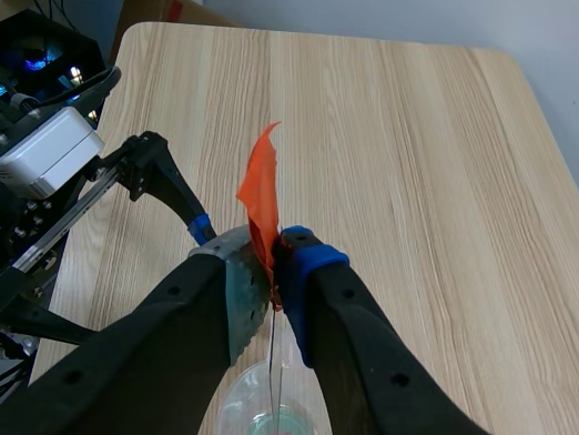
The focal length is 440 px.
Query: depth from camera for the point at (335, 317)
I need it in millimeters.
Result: roughly 82 millimeters
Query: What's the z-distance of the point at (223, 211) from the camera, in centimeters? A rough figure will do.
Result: roughly 48 centimeters
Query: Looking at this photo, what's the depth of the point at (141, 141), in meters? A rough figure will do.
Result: roughly 0.30 meters
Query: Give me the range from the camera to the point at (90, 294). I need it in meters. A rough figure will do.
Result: roughly 0.41 meters
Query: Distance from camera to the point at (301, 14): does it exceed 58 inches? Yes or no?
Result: no
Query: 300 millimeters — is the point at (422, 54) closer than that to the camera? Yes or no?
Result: no
